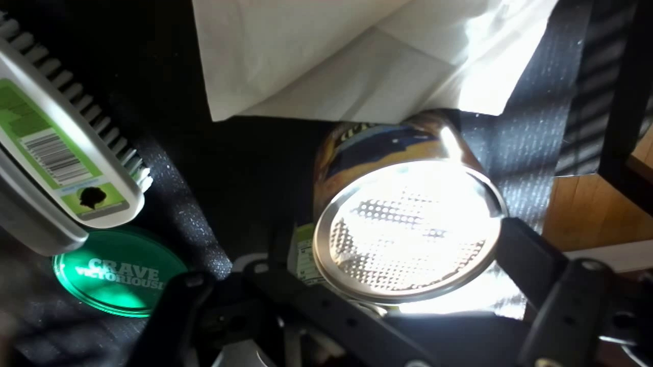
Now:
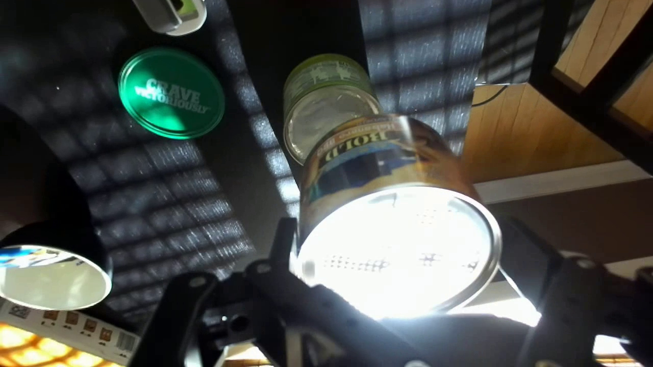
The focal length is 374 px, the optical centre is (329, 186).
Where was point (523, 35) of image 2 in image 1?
[588, 123]
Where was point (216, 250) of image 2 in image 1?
out of view
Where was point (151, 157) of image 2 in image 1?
[110, 331]
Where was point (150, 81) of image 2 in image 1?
[93, 261]
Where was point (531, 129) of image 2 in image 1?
[597, 198]
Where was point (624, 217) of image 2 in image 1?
out of view
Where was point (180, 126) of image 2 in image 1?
[138, 303]
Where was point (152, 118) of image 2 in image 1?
[101, 296]
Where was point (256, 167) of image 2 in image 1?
hidden
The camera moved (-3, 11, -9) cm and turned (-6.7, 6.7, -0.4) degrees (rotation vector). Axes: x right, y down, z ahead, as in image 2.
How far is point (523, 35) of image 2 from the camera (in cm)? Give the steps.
In image 1: (588, 123)
Lens distortion: small
Without the rotation = (588, 123) rotated by (6.7, -6.7, 0.4) degrees = (534, 85)
Disparity in y = 85 - 35 = 50 px
Pixels from centre = 85 - 186 = -101 px
Depth = (focal length * move down - pixels from centre * move ahead) / disparity = (374 * 11 - (-101) * (-9)) / 50 = (4114 - 909) / 50 = 3205 / 50 = 64.1 cm
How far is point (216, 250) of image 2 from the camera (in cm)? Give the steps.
In image 1: out of view, so can't triangulate
Depth by eye: about 49.3 cm
